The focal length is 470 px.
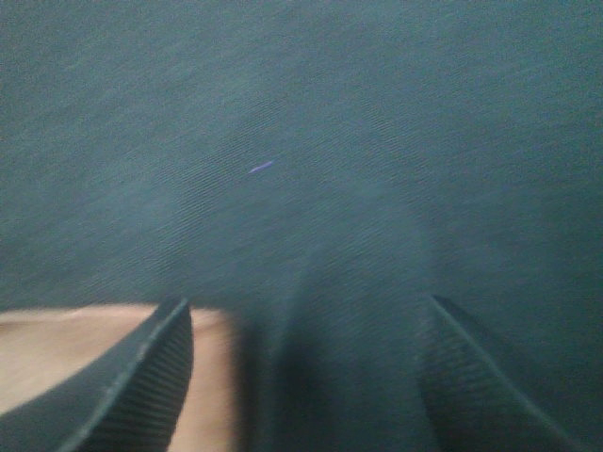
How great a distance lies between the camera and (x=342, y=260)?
0.626 feet

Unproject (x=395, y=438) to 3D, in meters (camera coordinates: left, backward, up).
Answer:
(-0.030, -0.153, -0.073)

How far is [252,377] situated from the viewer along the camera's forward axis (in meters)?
0.17

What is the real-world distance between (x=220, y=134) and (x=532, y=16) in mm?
183

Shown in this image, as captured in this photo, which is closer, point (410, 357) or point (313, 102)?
point (410, 357)

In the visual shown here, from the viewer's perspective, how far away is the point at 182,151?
0.787ft

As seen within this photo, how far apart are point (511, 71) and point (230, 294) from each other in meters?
0.18

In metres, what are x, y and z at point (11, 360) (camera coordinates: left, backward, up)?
(0.111, -0.183, -0.058)

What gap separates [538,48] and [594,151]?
0.07 meters

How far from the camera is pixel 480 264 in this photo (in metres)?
0.18

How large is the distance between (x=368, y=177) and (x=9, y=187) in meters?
0.18

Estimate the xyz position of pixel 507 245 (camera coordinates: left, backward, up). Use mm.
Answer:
(-81, -187, -14)

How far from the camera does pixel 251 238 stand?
0.20 m

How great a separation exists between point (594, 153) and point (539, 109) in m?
0.03

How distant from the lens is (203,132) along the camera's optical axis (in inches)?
9.66

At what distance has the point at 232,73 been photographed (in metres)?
0.27

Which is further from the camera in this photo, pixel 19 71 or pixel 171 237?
pixel 19 71

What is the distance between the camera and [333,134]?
23.4 cm

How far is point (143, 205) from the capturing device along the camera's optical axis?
8.75 inches

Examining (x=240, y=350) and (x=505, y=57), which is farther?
(x=505, y=57)

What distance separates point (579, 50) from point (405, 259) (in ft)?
0.51
